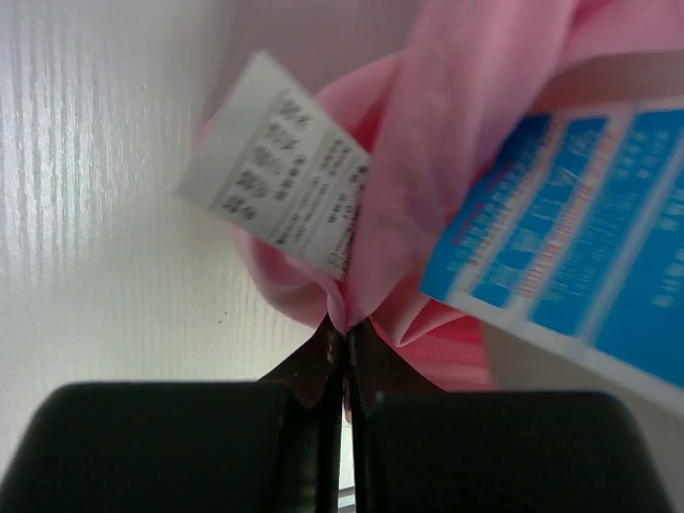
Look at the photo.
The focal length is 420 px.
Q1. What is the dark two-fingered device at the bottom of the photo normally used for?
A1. Gripping and picking up objects

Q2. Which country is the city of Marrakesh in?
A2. Morocco

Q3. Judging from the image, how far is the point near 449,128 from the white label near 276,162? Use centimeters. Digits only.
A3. 6.4

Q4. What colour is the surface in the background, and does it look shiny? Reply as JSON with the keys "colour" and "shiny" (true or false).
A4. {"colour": "pale grey-white", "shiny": true}

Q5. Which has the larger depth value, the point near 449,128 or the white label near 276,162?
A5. point near 449,128

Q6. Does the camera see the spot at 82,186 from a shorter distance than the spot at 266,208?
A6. no

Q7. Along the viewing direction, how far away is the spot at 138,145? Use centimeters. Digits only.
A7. 15.1

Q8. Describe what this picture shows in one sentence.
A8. A dark two-fingered gripper is pinching some pink fabric above a pale surface, with a white printed label and a blue-and-white printed item close by.

